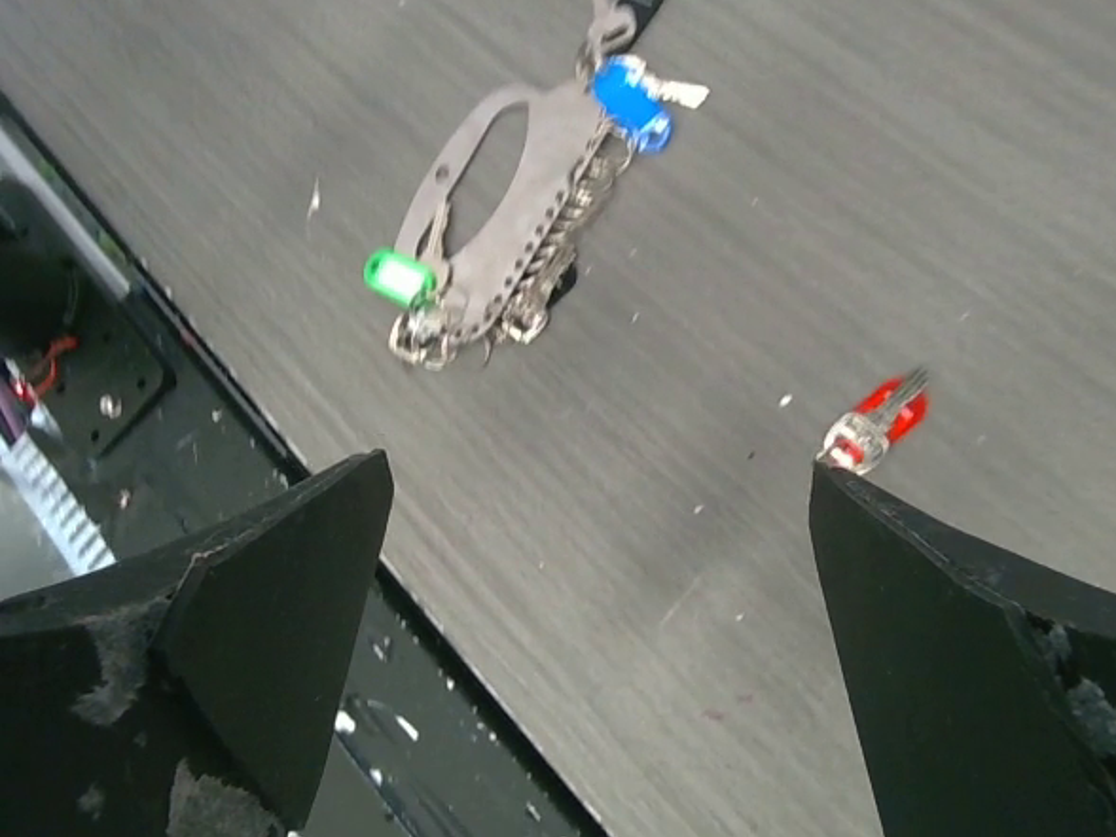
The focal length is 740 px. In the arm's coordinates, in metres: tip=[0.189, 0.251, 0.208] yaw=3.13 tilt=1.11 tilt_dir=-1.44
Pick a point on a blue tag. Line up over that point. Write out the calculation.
Blue tag: pixel (633, 110)
Where the gripper would land: (715, 521)
Offset right in the picture ≈ -0.033 m
Offset up in the picture ≈ 0.196 m
Picture right, in the arm's axes = (cos(yaw), sin(yaw)) = (cos(3.13), sin(3.13)) = (-1.000, 0.012)
Picture up, in the arm's axes = (-sin(yaw), cos(yaw)) = (-0.012, -1.000)
Move = offset right · picture right + offset up · picture up = -0.033 · (-1.000, 0.012) + 0.196 · (-0.012, -1.000) = (0.031, -0.196) m
New position = tip + move = (0.189, 0.251) + (0.031, -0.196) = (0.220, 0.055) m
Length of the move = √(0.031² + (-0.196)²) = 0.198 m
Lined up before the move (within 0.02 m)? 0.198 ≥ 0.02, so no
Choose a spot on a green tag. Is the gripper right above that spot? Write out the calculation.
Green tag: pixel (393, 275)
Where the gripper would land: (715, 521)
Offset right in the picture ≈ -0.161 m
Offset up in the picture ≈ 0.124 m
Picture right, in the arm's axes = (cos(yaw), sin(yaw)) = (cos(3.13), sin(3.13)) = (-1.000, 0.012)
Picture up, in the arm's axes = (-sin(yaw), cos(yaw)) = (-0.012, -1.000)
Move = offset right · picture right + offset up · picture up = -0.161 · (-1.000, 0.012) + 0.124 · (-0.012, -1.000) = (0.160, -0.126) m
New position = tip + move = (0.189, 0.251) + (0.160, -0.126) = (0.349, 0.125) m
Length of the move = √(0.160² + (-0.126)²) = 0.204 m
Lined up (within 0.02 m)? 0.204 ≥ 0.02, so no
